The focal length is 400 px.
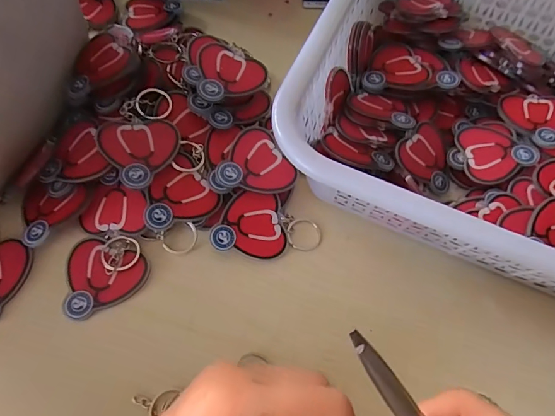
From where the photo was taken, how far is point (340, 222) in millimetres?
286

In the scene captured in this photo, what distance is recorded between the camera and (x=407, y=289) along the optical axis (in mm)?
268

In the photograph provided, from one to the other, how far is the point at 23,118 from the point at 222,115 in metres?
0.128

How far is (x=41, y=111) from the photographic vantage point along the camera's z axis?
0.265 meters

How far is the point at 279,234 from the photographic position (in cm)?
27.4

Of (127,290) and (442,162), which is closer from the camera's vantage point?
(127,290)

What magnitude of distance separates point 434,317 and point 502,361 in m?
0.052

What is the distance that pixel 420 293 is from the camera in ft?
0.881

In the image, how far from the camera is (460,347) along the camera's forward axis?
26.1 centimetres

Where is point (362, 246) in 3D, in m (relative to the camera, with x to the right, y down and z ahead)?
(0.060, 0.027, 0.278)

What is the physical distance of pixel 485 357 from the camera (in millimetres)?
260

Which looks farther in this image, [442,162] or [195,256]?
[442,162]

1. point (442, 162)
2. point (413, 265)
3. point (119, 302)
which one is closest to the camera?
point (119, 302)

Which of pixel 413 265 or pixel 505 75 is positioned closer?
pixel 413 265

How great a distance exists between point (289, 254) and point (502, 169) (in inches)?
6.59

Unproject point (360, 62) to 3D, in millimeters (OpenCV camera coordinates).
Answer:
(66, -116, 314)

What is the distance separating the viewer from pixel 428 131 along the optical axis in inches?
11.96

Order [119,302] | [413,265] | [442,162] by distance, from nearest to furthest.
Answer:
[119,302]
[413,265]
[442,162]

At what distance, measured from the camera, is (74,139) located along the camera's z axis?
274 mm

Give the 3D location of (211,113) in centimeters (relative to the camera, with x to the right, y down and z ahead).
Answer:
(-4.7, -6.8, 28.4)

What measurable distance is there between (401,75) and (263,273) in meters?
0.190

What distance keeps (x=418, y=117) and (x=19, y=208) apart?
0.301m

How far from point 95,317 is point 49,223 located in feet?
0.231
